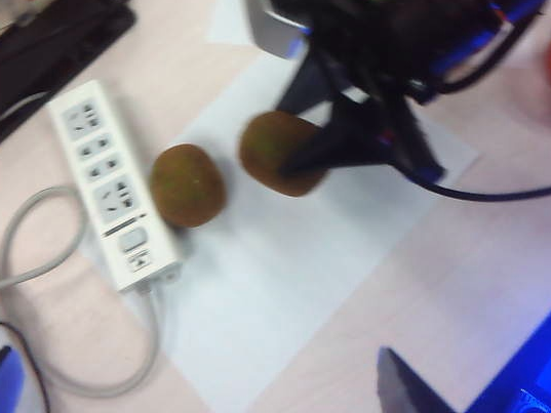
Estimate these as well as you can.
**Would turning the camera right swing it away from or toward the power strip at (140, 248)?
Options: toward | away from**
away from

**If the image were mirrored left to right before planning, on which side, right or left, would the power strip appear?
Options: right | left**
right

